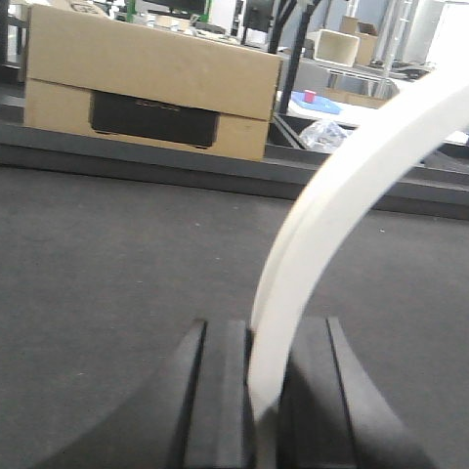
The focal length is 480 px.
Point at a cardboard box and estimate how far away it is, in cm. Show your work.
Position in the image: (157, 72)
Edges: (29, 65), (273, 102)
Apparent size = √((273 − 29)² + (102 − 65)²) = 247 px
True size ≈ 44.9 cm
Distance from the camera = focal length × true size / apparent size = 480 × 44.9 / 247 = 87.3 cm
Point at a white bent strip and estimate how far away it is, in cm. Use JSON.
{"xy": [457, 95], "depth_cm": 8.6}
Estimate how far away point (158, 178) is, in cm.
96.7
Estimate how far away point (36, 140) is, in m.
0.873
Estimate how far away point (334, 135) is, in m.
1.767
